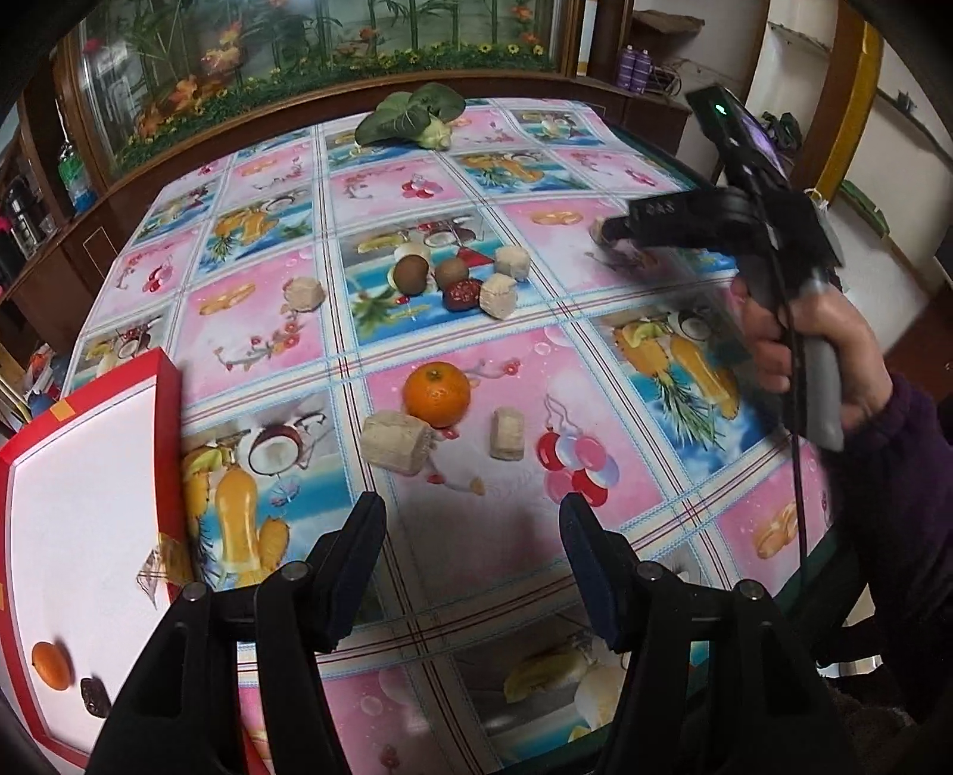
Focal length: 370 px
The small orange @ (438, 388) measures 31 mm across.
